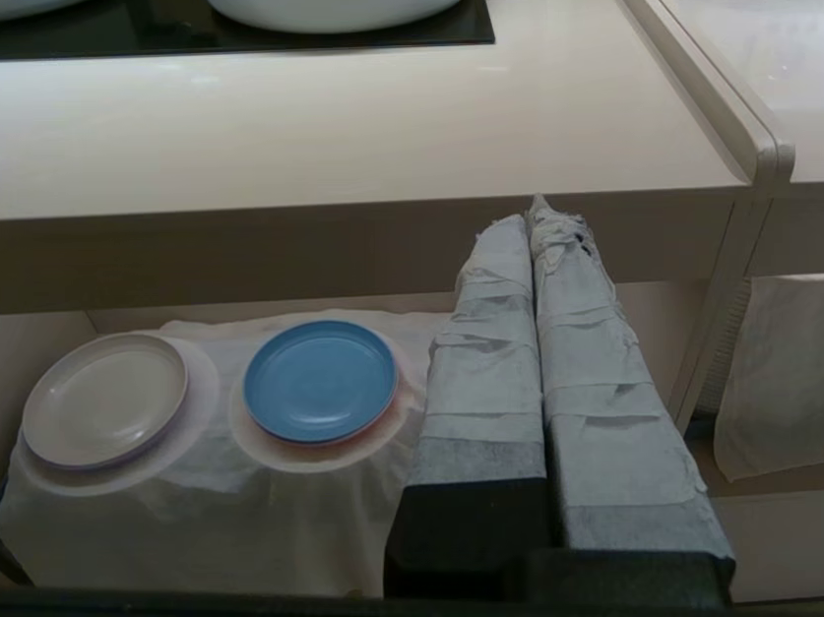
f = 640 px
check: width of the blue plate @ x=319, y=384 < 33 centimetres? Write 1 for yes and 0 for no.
1
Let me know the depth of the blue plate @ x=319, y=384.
About 846 millimetres.
